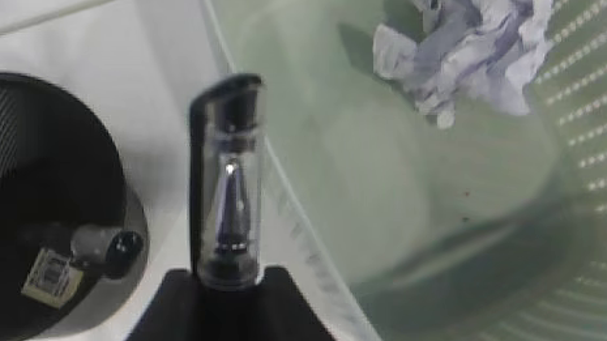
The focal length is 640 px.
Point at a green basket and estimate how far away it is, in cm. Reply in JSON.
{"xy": [591, 297], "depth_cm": 26.2}
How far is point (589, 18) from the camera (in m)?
0.261
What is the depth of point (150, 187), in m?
0.295
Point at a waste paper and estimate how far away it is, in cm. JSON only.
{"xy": [474, 26], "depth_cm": 25.8}
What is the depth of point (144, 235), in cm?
28.4
